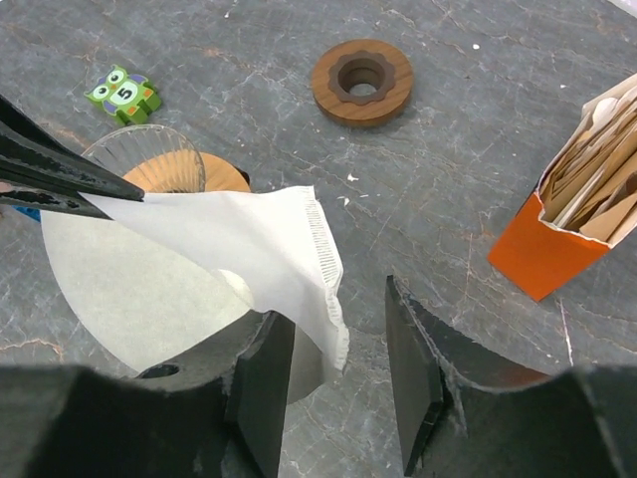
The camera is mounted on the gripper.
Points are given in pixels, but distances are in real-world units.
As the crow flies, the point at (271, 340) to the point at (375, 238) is 295 mm.
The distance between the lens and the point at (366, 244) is 384 mm.
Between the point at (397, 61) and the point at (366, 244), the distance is 187 mm.
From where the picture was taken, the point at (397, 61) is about 419 mm away.
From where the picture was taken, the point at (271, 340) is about 97 mm away.
